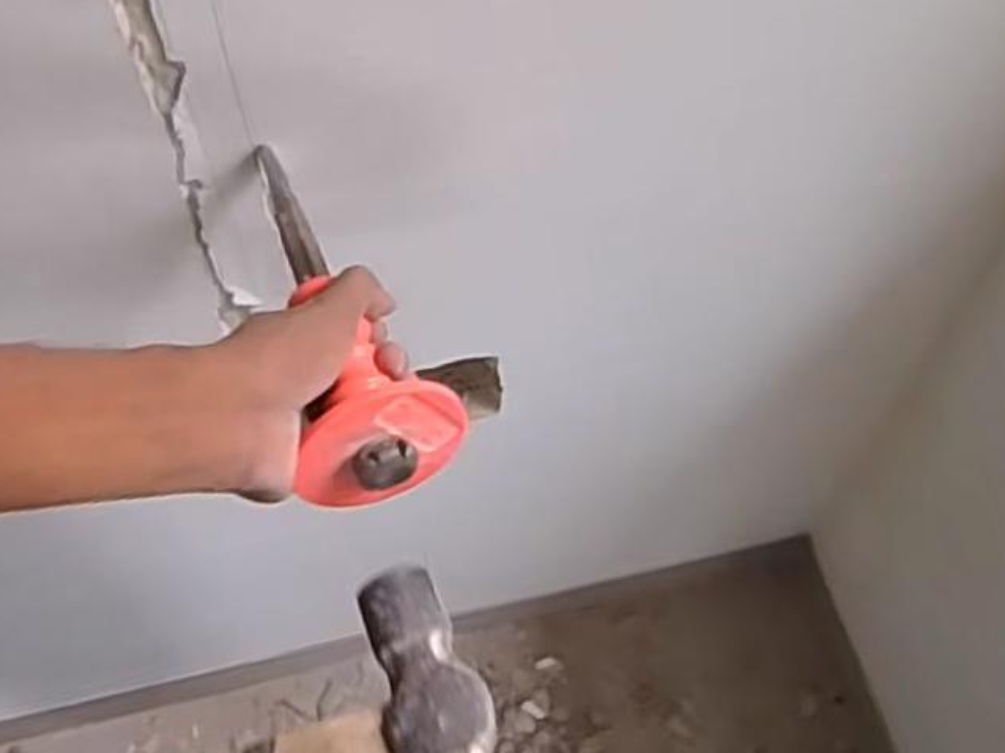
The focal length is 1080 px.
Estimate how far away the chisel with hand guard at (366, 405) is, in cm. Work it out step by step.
Endpoints: (268, 148), (308, 501)
Actual size ≈ 16.9 cm
Size in pixels = √((308 − 268)² + (501 − 148)²) = 355 px
Distance = focal length × actual size ÷ size in pixels = 1080 × 16.9 ÷ 355 = 51.4 cm
